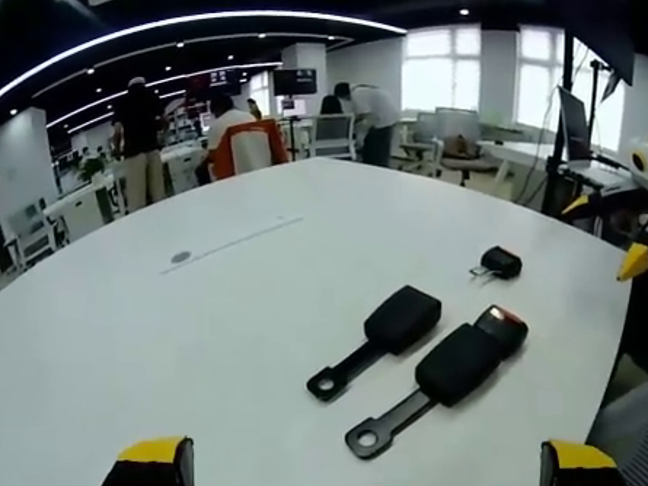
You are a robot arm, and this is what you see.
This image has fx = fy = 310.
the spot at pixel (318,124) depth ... 8 ft
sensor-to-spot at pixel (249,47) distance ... 18 ft
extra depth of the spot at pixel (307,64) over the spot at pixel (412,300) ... 17 ft
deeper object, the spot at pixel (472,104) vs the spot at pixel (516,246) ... the spot at pixel (472,104)
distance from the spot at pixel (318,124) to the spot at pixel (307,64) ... 13 ft
